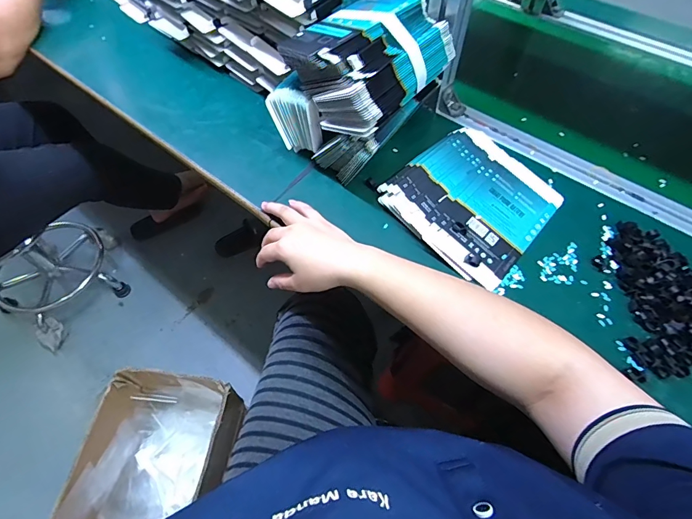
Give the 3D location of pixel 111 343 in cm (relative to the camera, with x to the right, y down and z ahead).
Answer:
(-67.9, 24.3, 113.8)

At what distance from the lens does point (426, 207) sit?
476 millimetres

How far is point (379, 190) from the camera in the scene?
0.504m

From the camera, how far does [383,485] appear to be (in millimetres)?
255

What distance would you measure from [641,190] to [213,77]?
63.7 cm

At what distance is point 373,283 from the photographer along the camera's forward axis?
40.1 centimetres

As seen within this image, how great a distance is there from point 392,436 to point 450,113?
460 millimetres

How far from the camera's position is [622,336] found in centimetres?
41.4

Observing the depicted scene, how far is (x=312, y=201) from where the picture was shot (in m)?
0.519

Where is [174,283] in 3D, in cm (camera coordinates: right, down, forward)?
(-53.5, 7.4, 122.9)

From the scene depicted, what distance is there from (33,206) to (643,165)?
3.788 feet

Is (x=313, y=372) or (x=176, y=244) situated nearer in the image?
(x=313, y=372)

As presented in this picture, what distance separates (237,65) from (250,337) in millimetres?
756

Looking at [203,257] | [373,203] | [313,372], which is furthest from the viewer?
[203,257]

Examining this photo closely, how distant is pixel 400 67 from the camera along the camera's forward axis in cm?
45.6

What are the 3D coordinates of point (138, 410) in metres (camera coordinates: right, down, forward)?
(-0.446, 0.323, 0.845)

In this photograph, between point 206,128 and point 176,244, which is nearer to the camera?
point 206,128

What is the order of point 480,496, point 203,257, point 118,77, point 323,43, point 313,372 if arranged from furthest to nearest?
1. point 203,257
2. point 118,77
3. point 313,372
4. point 323,43
5. point 480,496

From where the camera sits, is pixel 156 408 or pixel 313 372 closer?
pixel 313 372

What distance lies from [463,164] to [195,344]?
0.941 meters

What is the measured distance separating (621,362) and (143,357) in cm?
113.2

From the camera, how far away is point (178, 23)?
0.631m

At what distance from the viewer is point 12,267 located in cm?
113.1
